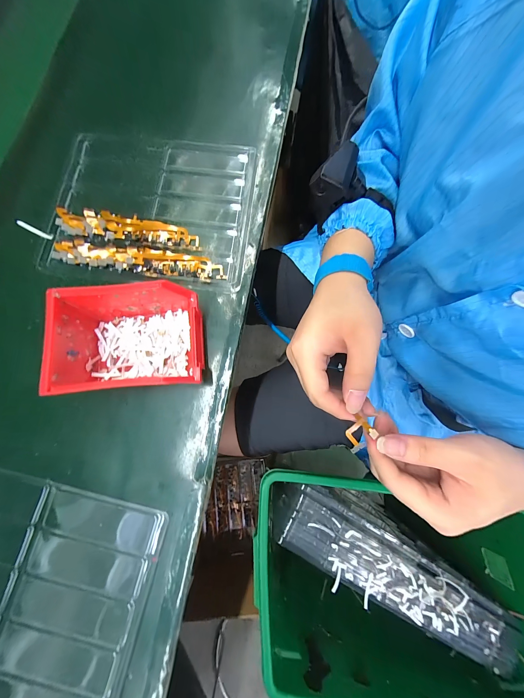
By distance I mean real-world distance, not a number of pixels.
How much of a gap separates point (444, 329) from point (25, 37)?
46.85 inches

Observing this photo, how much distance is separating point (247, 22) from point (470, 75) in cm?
97.4

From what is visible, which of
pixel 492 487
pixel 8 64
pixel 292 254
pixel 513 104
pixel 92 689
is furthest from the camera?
pixel 8 64

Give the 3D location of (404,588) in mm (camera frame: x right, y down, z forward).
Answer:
(234, 394, 410)

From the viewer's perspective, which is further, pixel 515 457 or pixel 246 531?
pixel 246 531

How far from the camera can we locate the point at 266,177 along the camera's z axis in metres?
0.366

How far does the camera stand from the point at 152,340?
12.06 inches

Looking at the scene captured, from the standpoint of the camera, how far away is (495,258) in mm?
179

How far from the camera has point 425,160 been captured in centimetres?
20.3

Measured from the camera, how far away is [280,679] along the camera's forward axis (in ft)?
1.212

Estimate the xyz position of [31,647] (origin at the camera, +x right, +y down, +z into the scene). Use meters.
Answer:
(-0.233, 0.303, 0.253)

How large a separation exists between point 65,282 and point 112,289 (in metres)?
0.140

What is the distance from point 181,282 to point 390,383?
32.7cm

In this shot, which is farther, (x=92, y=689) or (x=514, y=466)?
(x=92, y=689)

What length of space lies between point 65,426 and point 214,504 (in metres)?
0.660

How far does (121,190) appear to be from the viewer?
1.191 feet

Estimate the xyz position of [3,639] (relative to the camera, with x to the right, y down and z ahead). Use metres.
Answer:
(-0.263, 0.297, 0.255)

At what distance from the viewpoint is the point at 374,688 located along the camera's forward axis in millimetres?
375

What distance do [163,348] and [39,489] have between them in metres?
0.208

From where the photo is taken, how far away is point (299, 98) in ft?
2.873

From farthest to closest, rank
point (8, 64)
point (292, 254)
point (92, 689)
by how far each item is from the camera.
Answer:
1. point (8, 64)
2. point (292, 254)
3. point (92, 689)

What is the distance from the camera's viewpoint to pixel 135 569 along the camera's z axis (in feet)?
0.877
